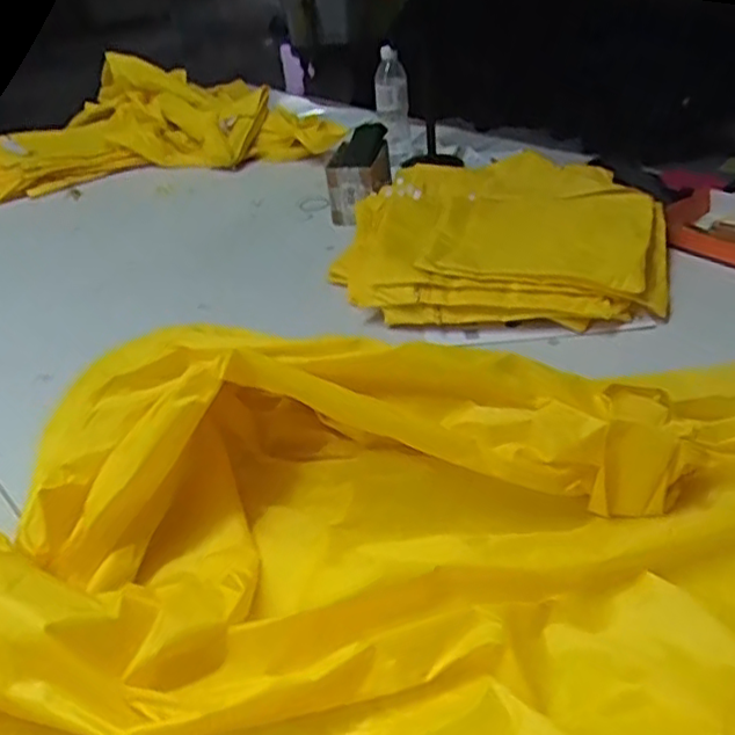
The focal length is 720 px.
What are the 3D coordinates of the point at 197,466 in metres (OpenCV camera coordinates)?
(-0.178, 0.104, 0.756)

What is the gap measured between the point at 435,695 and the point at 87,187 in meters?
1.27

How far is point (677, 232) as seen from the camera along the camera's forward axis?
41.87 inches

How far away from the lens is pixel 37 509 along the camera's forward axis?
641mm

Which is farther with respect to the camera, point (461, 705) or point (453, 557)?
point (453, 557)

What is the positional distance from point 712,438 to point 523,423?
0.18m

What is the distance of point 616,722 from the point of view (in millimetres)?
498

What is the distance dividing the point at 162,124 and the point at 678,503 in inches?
54.42

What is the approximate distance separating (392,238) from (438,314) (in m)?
0.18

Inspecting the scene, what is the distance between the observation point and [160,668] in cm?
51.6

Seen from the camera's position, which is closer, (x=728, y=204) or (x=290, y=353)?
(x=290, y=353)

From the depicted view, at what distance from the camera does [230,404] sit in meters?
0.77

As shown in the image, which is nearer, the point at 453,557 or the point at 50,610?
the point at 50,610

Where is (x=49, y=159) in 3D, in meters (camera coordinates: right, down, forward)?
(-0.670, -0.438, 1.519)

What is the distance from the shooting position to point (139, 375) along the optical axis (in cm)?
69.9

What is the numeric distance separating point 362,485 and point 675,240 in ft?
2.17

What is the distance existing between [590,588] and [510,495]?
111mm

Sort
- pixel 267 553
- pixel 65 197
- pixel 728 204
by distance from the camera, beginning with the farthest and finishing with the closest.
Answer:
pixel 65 197
pixel 728 204
pixel 267 553

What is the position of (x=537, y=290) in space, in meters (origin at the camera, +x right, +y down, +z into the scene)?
(0.216, -0.098, 0.919)

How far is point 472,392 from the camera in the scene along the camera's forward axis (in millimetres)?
682

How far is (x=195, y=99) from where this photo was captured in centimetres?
163.7

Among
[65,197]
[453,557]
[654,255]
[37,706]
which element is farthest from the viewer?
[65,197]

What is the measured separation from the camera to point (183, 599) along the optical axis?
1.811 ft
